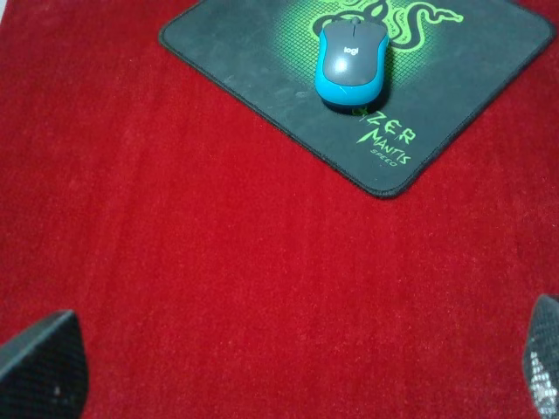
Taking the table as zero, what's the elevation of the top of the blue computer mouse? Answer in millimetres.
about 40 millimetres
